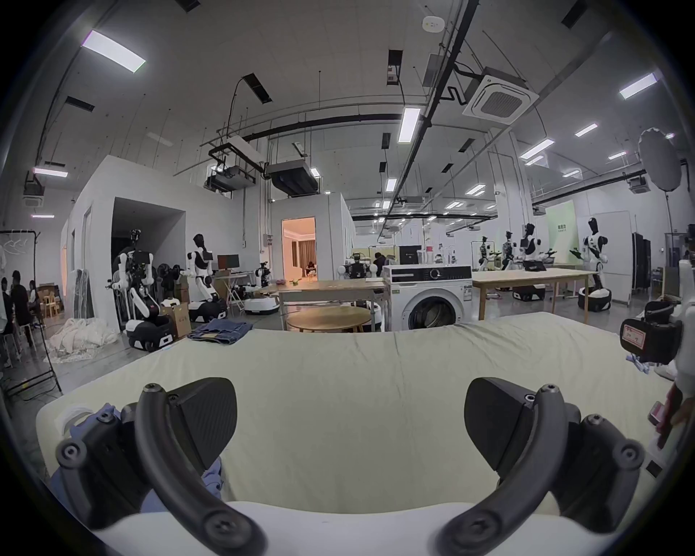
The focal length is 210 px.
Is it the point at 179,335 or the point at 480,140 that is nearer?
the point at 179,335

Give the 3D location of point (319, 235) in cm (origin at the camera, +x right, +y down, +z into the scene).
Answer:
(-86.5, -133.9, 624.4)

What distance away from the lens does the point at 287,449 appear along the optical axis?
0.899 feet

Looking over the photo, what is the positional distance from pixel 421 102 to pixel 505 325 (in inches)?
189.41

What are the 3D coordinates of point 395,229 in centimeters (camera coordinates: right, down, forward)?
(195.2, -201.2, 808.9)

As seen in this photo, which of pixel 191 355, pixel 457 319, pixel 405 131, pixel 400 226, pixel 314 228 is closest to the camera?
pixel 191 355

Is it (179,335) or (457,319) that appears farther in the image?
(179,335)

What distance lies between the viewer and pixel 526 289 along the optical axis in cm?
303.2

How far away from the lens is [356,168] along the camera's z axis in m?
8.270

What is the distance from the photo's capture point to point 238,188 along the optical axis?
529.9 centimetres

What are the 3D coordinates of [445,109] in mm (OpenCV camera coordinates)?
(2751, -4776, 4085)

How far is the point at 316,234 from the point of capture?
624.6cm

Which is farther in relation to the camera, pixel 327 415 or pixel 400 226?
pixel 400 226

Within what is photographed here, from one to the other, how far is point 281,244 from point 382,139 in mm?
5036

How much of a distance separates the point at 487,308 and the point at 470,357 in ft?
10.672

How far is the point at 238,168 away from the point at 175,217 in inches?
80.15

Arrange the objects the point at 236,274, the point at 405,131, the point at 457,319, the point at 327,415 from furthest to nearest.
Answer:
the point at 236,274, the point at 405,131, the point at 457,319, the point at 327,415

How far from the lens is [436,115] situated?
4.460 meters

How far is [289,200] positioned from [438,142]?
575.6cm

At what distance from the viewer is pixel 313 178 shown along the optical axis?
221.42 inches

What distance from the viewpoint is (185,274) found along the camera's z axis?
9.257 feet

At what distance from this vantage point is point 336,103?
3.646 metres

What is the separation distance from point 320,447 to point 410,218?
27.776ft
